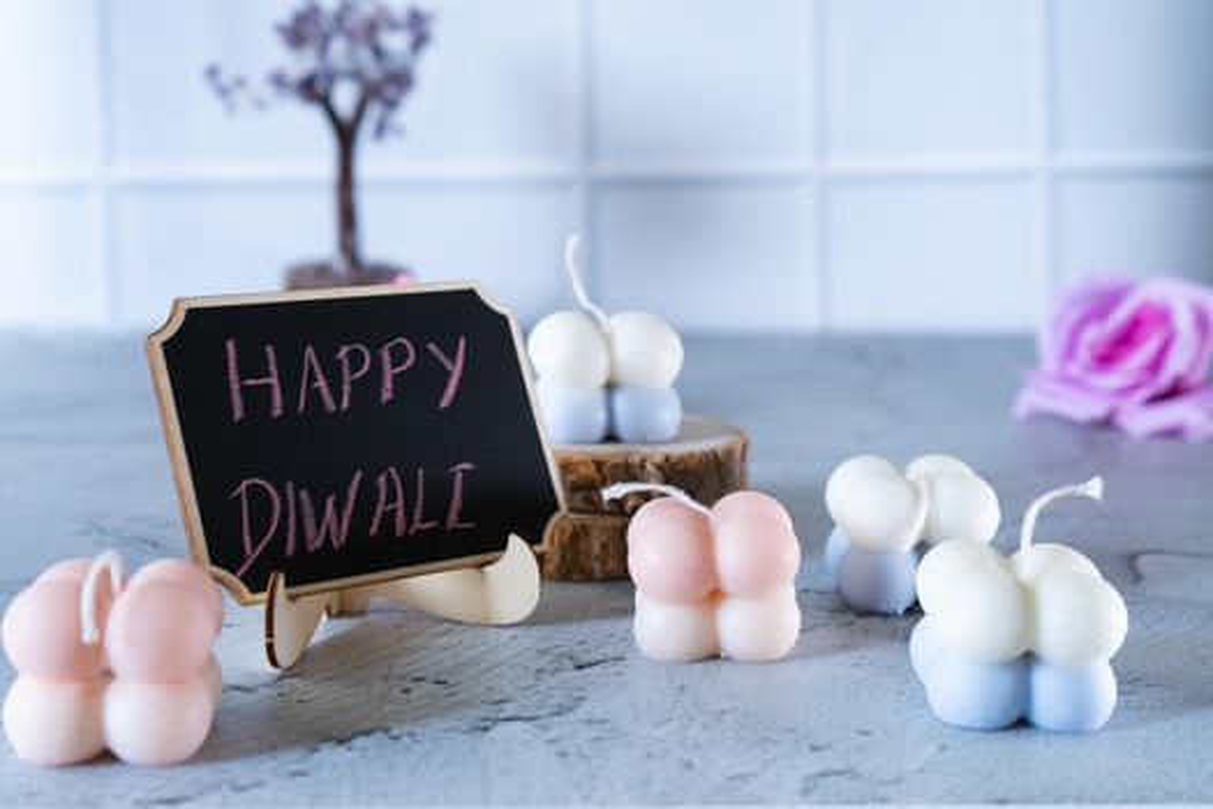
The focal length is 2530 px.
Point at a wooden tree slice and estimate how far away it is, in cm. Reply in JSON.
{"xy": [643, 463], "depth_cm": 60.8}
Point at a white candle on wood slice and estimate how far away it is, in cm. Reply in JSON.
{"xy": [606, 370], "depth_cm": 61.9}
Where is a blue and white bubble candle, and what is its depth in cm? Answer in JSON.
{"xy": [1017, 632], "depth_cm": 48.9}
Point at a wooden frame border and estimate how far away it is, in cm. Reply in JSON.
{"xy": [322, 294], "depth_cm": 56.0}
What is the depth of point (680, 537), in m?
0.535
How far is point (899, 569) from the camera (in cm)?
57.9
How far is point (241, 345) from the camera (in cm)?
54.4
